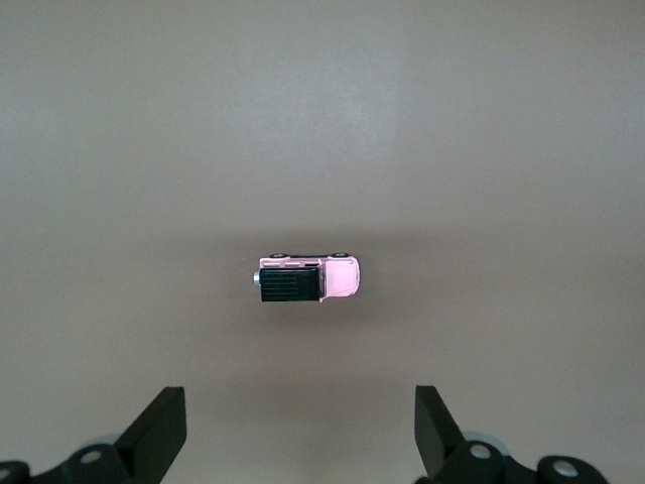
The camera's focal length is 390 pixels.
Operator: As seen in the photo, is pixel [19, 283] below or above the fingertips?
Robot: above
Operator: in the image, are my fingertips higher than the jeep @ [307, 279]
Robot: no
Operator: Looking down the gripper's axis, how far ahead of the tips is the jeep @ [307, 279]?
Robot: around 303 mm
